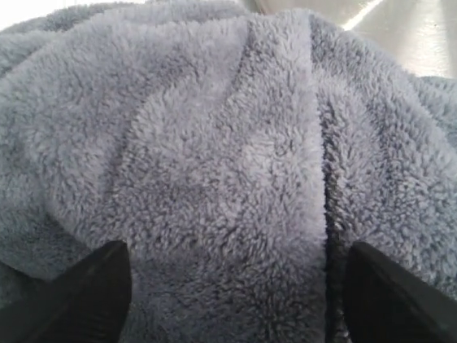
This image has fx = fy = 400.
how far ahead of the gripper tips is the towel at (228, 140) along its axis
1.0 in

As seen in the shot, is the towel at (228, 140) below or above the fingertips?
Above

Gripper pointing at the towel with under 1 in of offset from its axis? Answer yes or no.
No

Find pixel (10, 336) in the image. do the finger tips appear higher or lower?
Higher

